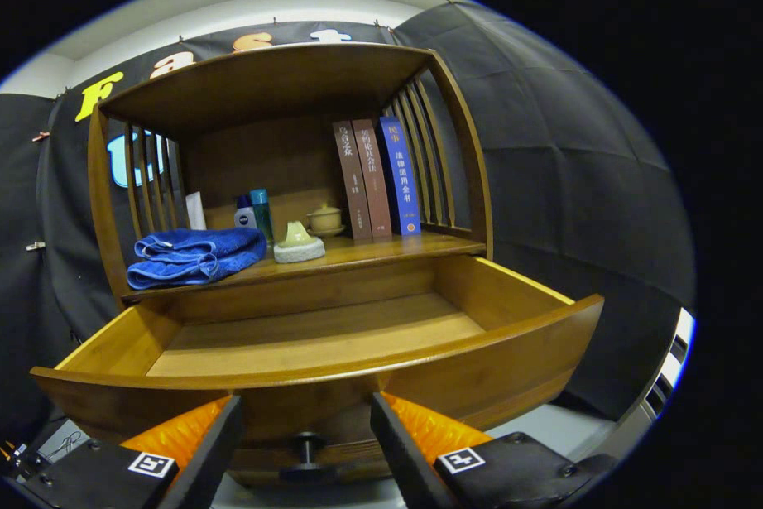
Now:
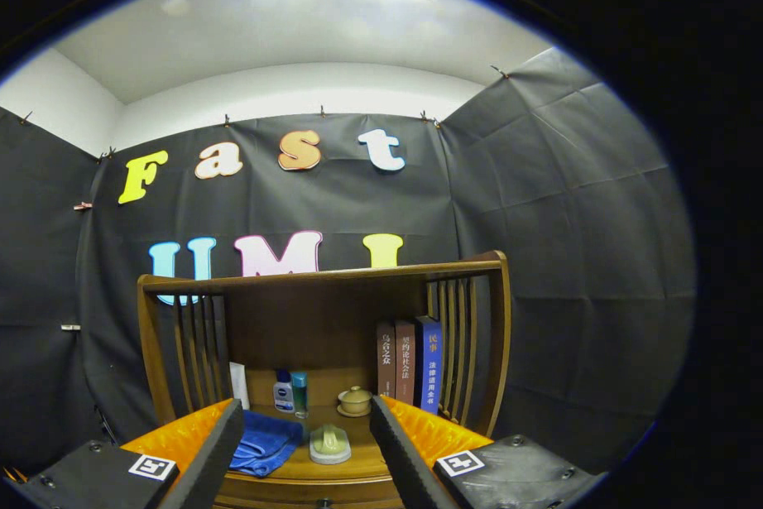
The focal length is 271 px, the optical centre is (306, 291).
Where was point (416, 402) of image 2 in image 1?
[391, 198]
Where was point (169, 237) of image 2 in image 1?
[125, 132]
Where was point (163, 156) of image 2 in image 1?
[118, 75]
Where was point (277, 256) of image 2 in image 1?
hidden
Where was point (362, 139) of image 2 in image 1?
[314, 35]
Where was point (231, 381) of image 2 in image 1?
[187, 212]
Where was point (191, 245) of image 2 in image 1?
hidden
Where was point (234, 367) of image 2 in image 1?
[190, 199]
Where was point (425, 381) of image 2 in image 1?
[396, 173]
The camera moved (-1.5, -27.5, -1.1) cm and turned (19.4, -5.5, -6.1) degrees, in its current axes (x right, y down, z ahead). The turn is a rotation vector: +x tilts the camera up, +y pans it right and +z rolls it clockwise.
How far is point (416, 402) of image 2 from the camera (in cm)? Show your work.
Match in image 1: (391, 198)
Lens distortion: too large to triangulate
Depth by eye ≈ 49.4 cm
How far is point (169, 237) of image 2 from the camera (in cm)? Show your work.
Match in image 1: (125, 132)
Lens distortion: too large to triangulate
Depth by eye ≈ 105.7 cm
